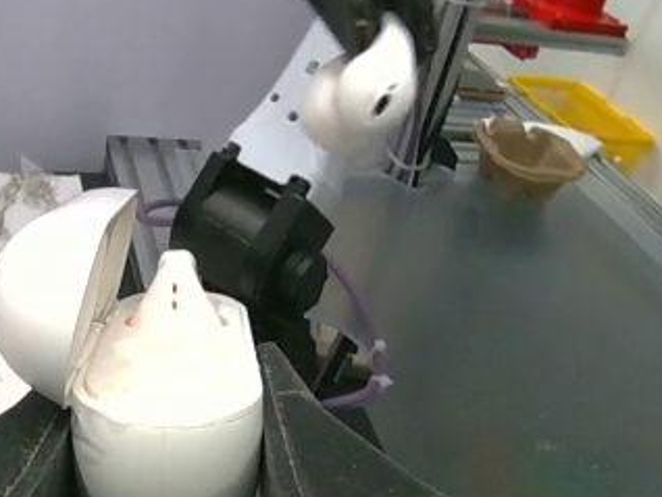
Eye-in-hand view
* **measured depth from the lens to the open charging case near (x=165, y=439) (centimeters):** 9.6
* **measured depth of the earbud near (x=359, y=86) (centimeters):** 13.3
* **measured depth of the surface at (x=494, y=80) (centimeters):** 115.2
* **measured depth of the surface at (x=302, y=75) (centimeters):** 46.5
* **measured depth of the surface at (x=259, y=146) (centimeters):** 45.6
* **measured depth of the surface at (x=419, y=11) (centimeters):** 13.6
